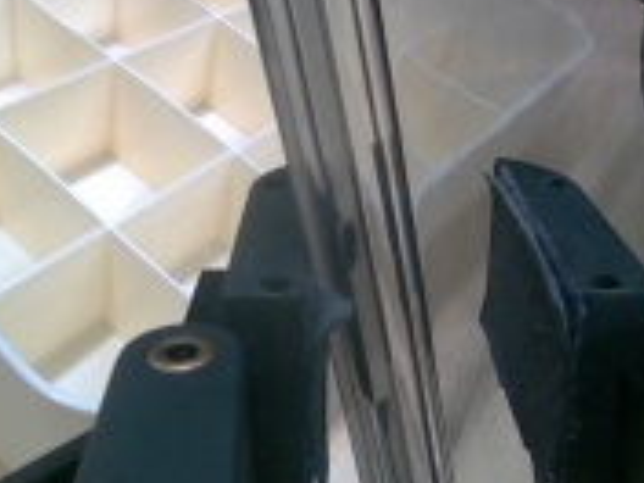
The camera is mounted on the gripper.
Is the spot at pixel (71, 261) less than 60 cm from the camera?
Yep
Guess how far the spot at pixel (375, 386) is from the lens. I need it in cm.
~8.7 cm
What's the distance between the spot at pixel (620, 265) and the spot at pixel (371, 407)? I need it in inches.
~1.2 in
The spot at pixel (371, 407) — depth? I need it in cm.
~8.8 cm
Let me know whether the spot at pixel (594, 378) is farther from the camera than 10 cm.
Nope
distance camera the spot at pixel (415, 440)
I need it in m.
~0.090 m
